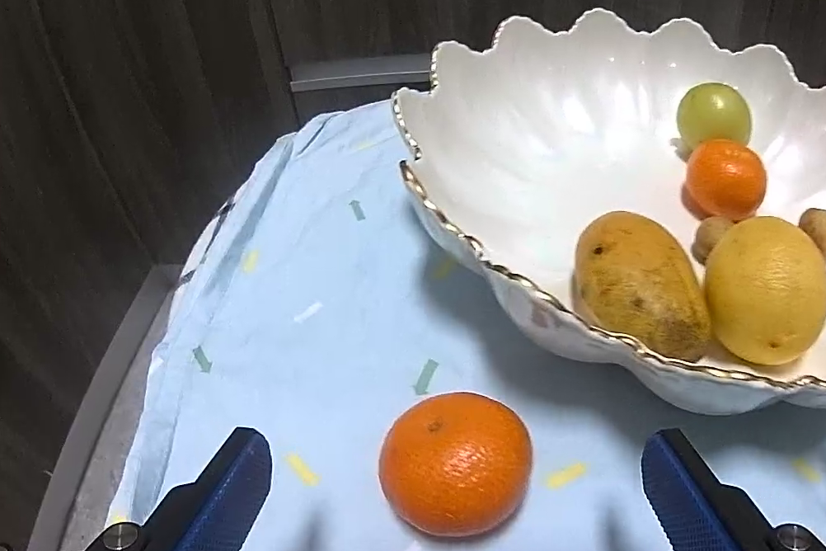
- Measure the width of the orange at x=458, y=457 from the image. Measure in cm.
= 4.5
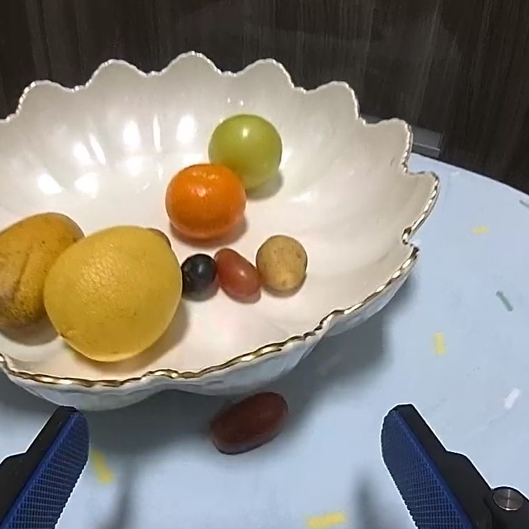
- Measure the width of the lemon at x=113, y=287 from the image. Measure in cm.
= 5.7
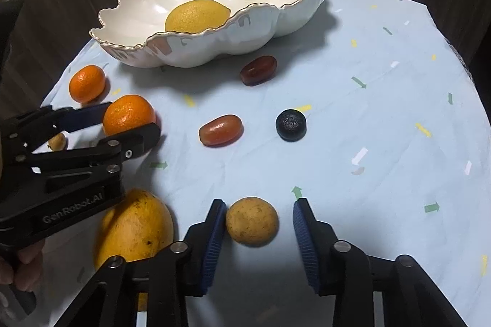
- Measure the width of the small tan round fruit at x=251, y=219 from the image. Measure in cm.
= 2.7
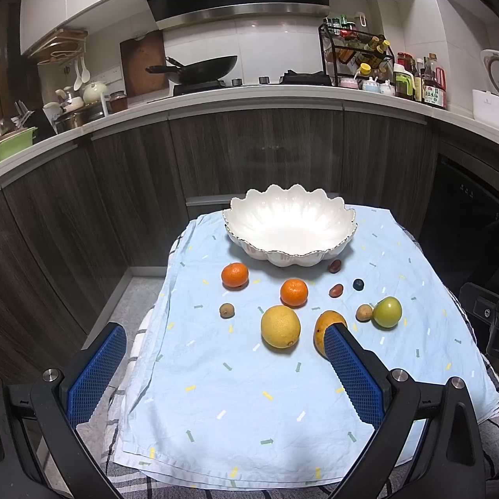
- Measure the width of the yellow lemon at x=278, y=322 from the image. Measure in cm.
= 5.3
